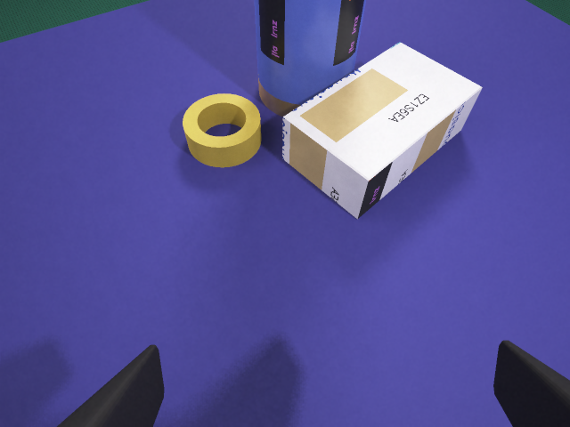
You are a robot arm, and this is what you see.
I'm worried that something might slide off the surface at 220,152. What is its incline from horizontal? 90 degrees
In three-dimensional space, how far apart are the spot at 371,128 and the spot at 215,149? 10 centimeters
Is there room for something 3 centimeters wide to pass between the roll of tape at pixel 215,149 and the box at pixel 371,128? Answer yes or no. no
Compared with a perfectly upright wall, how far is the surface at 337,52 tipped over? 0 degrees
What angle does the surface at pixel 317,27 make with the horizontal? 90 degrees
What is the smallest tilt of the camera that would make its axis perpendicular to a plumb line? 56 degrees
